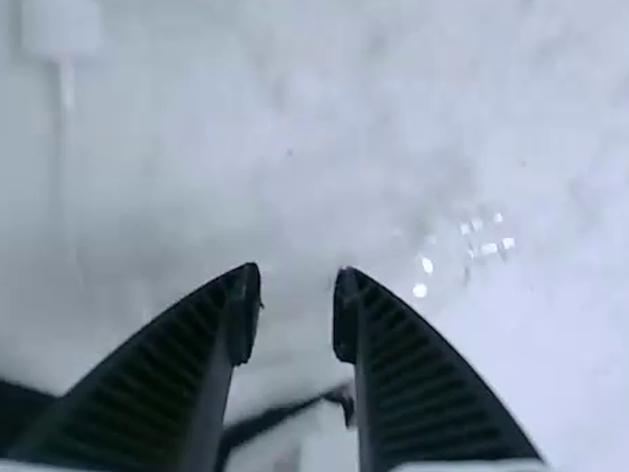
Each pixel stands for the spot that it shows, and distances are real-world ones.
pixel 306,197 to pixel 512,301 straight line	8 centimeters
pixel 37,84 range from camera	21 centimeters
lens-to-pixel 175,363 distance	11 centimeters
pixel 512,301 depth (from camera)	22 centimeters
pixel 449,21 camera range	19 centimeters
